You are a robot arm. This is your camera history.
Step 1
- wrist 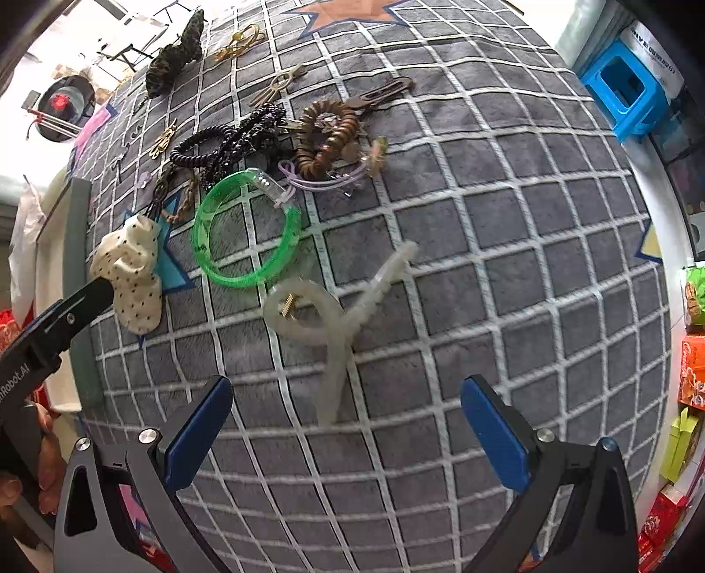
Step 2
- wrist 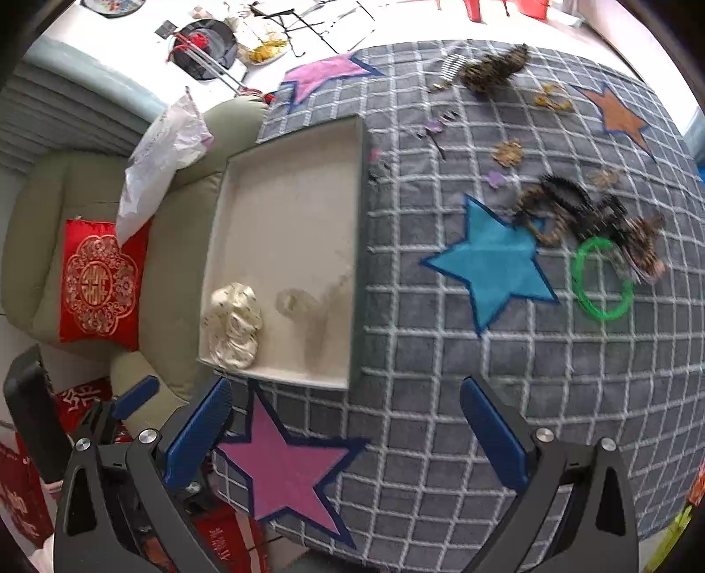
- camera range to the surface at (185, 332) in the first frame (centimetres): 17.4
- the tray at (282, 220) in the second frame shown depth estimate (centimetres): 31.2
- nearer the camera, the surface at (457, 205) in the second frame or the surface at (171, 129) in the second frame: surface at (457, 205) in the second frame
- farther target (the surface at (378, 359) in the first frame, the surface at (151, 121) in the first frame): surface at (151, 121) in the first frame
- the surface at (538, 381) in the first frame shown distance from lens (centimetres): 13.1
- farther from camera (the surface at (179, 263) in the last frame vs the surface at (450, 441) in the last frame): surface at (179, 263) in the last frame
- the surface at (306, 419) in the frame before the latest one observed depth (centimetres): 15.6
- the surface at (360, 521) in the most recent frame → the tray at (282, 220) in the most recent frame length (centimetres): 36.6
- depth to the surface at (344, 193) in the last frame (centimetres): 28.5
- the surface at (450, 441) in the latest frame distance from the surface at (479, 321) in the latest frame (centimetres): 11.5
